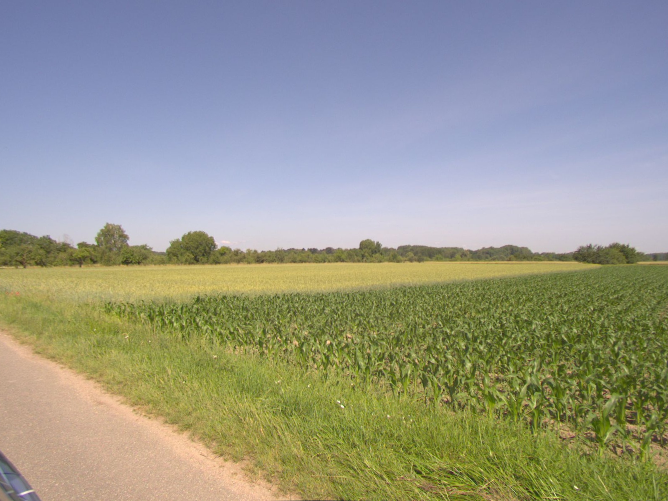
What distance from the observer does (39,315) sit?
9453 mm

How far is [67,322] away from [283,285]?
1663 cm

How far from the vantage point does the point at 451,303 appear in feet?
59.7

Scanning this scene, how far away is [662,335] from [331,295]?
1331 centimetres

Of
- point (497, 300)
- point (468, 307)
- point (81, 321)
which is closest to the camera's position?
point (81, 321)

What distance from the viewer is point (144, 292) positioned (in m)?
18.3

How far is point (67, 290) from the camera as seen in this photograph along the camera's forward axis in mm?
17582

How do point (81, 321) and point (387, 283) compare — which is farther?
point (387, 283)

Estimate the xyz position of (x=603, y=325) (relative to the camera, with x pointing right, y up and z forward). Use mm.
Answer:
(7333, -1980, 11562)

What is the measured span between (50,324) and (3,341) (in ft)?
2.64

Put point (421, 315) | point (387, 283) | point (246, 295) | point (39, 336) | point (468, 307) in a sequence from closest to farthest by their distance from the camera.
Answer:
point (39, 336)
point (421, 315)
point (468, 307)
point (246, 295)
point (387, 283)

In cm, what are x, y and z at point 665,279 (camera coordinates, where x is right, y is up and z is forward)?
(2847, -239, 3663)

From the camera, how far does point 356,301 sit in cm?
1823

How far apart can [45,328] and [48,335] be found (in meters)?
0.41

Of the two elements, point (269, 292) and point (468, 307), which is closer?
point (468, 307)

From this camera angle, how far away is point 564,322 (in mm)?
11318

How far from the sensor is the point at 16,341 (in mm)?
7515

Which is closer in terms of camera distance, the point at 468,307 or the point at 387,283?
the point at 468,307

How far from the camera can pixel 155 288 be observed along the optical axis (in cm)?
1933

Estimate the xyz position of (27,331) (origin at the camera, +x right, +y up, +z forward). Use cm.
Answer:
(-603, -155, 803)

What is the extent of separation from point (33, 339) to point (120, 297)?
1076 centimetres

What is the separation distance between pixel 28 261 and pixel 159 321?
8592 cm

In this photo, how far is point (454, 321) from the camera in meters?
11.2
